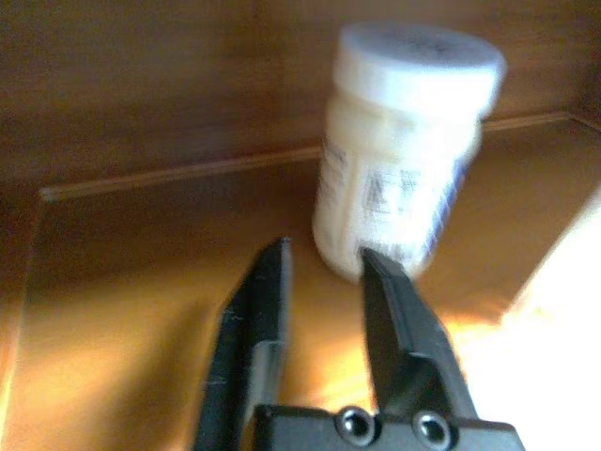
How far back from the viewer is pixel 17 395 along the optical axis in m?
0.115

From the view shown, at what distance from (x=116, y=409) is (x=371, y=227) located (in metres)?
0.104

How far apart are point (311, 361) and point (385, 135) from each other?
3.06 inches

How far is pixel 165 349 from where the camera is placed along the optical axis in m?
0.123

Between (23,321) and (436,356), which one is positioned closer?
(436,356)

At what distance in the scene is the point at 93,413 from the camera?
0.354 ft

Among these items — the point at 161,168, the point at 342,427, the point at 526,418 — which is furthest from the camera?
the point at 161,168

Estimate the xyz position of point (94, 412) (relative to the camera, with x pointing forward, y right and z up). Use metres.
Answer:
(0.108, -0.061, -0.055)

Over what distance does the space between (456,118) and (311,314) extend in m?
0.081

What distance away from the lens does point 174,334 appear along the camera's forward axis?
0.127 m

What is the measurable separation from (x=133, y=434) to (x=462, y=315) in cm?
11.9

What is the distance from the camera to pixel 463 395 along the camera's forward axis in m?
0.069

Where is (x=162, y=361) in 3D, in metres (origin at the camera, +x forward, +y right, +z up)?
(0.120, -0.045, -0.044)

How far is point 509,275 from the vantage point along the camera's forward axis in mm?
175

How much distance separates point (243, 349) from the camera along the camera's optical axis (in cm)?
7.0

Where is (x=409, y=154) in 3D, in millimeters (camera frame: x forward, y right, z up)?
(124, 37, 24)

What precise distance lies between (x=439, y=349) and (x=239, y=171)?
16.9cm

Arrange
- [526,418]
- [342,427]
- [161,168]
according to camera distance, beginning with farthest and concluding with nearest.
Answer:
[161,168] > [526,418] > [342,427]

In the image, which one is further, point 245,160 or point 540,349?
point 245,160

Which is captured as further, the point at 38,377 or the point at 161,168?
the point at 161,168

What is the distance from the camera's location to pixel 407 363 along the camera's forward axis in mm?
72

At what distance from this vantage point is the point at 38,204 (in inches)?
7.36
